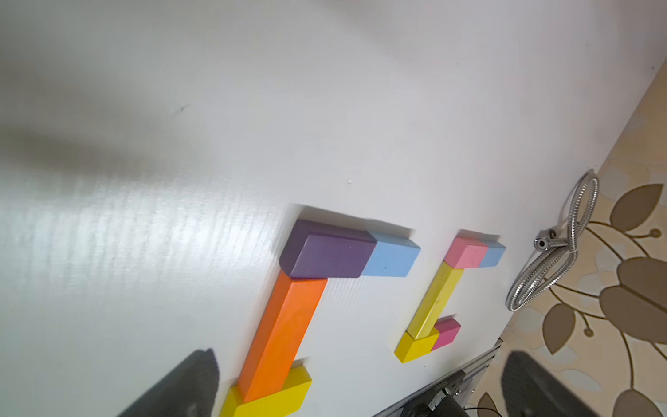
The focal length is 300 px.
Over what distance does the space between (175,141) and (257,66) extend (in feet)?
0.143

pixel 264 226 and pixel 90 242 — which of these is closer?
pixel 90 242

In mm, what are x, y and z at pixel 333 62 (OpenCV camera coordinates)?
(1, -67, 143)

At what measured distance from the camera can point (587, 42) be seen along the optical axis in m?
0.279

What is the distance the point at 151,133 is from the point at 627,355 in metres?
0.831

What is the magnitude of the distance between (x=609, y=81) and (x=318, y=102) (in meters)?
0.450

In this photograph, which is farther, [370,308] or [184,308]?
[370,308]

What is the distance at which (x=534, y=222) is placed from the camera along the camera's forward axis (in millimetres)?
437

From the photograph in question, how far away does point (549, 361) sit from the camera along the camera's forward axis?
640 millimetres

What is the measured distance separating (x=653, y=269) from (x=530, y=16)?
0.618 m

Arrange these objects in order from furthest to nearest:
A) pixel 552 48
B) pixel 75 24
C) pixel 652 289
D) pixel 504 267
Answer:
pixel 652 289 > pixel 504 267 > pixel 552 48 > pixel 75 24

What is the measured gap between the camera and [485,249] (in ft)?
1.072

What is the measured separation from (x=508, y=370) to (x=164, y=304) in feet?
0.494

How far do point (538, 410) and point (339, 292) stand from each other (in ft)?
0.536

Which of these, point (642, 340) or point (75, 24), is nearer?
point (75, 24)

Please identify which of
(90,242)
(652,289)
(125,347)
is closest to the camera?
(90,242)

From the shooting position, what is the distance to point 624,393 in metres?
0.540

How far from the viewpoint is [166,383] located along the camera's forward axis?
0.082 metres

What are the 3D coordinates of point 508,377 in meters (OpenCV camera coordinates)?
(0.055, 0.049, 0.089)

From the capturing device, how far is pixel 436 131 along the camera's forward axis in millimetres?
208

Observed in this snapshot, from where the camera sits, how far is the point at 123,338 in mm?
151

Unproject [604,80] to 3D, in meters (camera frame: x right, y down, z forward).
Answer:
(0.354, -0.157, 0.349)

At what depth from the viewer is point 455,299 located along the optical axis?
1.258ft
